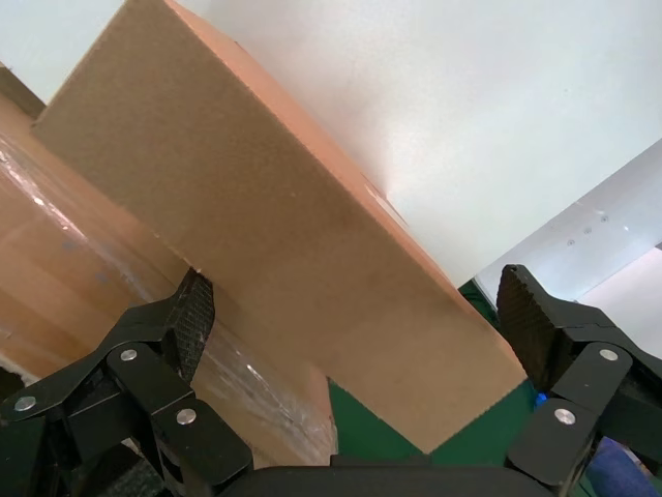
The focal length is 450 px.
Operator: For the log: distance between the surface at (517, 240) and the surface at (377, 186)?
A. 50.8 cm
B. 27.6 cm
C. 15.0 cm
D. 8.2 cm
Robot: C.
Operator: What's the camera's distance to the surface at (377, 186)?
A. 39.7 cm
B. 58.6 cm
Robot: A.
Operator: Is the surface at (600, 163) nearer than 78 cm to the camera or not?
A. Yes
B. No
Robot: A.
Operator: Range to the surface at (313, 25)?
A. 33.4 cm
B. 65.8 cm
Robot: A.
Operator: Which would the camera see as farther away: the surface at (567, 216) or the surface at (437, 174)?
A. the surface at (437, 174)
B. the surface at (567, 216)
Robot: B.
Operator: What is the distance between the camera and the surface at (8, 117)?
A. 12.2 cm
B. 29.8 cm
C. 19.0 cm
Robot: B.
